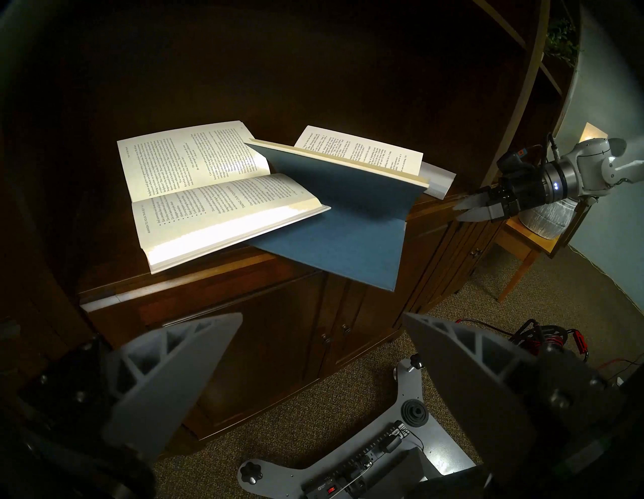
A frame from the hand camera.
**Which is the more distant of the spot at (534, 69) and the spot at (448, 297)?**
the spot at (448, 297)

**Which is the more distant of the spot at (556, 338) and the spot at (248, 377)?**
the spot at (556, 338)

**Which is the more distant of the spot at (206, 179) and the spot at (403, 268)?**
the spot at (403, 268)

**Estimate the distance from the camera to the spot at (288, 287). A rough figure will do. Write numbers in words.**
four hundred nine millimetres

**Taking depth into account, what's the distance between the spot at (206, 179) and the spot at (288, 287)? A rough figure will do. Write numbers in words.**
two hundred twenty-two millimetres

